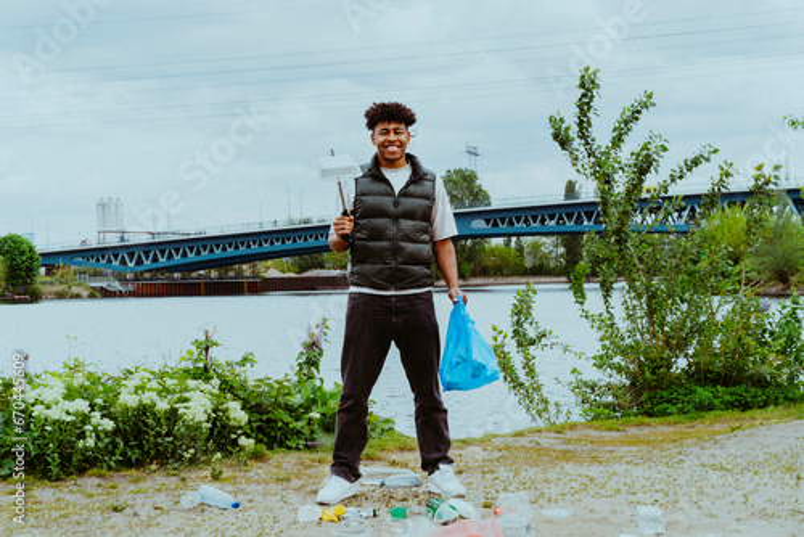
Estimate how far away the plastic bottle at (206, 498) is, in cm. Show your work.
Endpoints: (180, 502), (239, 502)
Physical span ≈ 31.3 cm
Span in pixels = 239 - 180 = 59 px
Focal length ≈ 770 px
Depth = focal length × physical span / span in pixels = 770 × 31.3 / 59 = 408.5 cm
